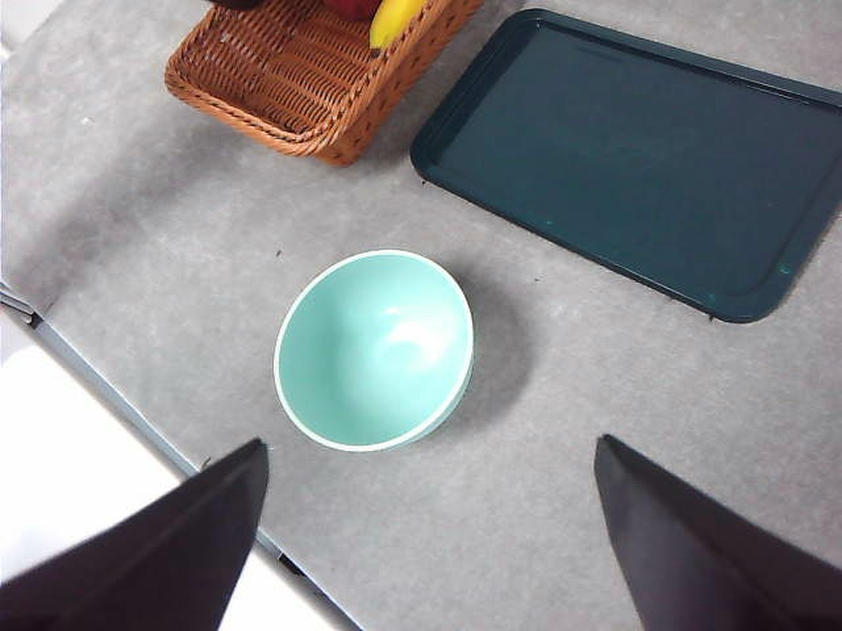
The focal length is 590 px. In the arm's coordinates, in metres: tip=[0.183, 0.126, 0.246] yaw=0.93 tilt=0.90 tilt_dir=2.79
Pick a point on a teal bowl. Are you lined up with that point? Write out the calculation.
Teal bowl: at (375, 341)
Spot straight below the gripper: (567, 558)
Gap right in the image ~ -0.109 m
Gap up in the image ~ 0.132 m
Image right, in the arm's axes = (cos(yaw), sin(yaw)) = (cos(0.93), sin(0.93)) = (0.598, 0.802)
Image up, in the arm's axes = (-sin(yaw), cos(yaw)) = (-0.802, 0.598)
Move = gap right * image right + gap up * image up = -0.109 * (0.598, 0.802) + 0.132 * (-0.802, 0.598) = (-0.171, -0.008) m
Goal = tip + move = (0.183, 0.126) + (-0.171, -0.008) = (0.012, 0.118) m
Distance to move = sqrt((-0.171)**2 + (-0.008)**2) = 0.171 m
Lined up (within 0.02 m)? 0.171 >= 0.02, so no
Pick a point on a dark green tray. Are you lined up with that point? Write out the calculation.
Dark green tray: at (686, 170)
Spot straight below the gripper: (567, 558)
Gap right in the image ~ 0.096 m
Gap up in the image ~ 0.224 m
Image right, in the arm's axes = (cos(yaw), sin(yaw)) = (cos(0.93), sin(0.93)) = (0.598, 0.802)
Image up, in the arm's axes = (-sin(yaw), cos(yaw)) = (-0.802, 0.598)
Move = gap right * image right + gap up * image up = 0.096 * (0.598, 0.802) + 0.224 * (-0.802, 0.598) = (-0.122, 0.211) m
Goal = tip + move = (0.183, 0.126) + (-0.122, 0.211) = (0.061, 0.337) m
Distance to move = sqrt((-0.122)**2 + 0.211**2) = 0.244 m
Lined up (within 0.02 m)? 0.244 >= 0.02, so no
